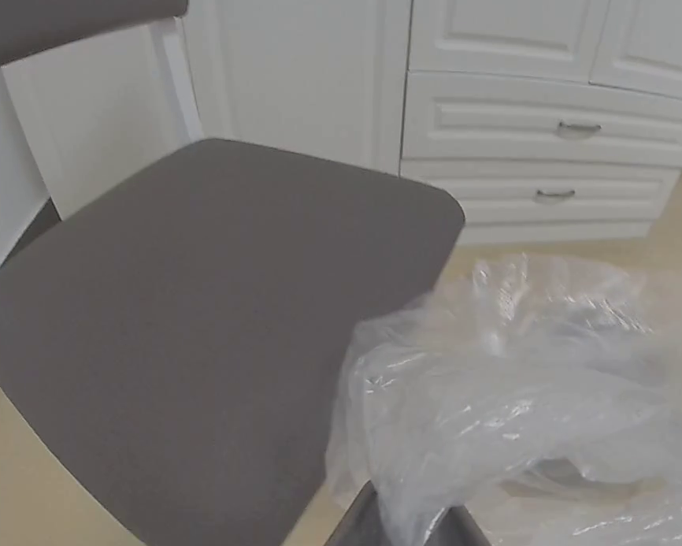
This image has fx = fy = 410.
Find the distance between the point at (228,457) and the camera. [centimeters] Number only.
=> 21.0
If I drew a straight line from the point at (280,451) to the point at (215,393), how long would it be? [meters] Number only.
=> 0.056
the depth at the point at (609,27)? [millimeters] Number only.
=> 632
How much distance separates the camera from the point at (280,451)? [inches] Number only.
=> 8.4
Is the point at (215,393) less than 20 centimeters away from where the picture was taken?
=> no
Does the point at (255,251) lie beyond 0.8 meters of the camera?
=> no
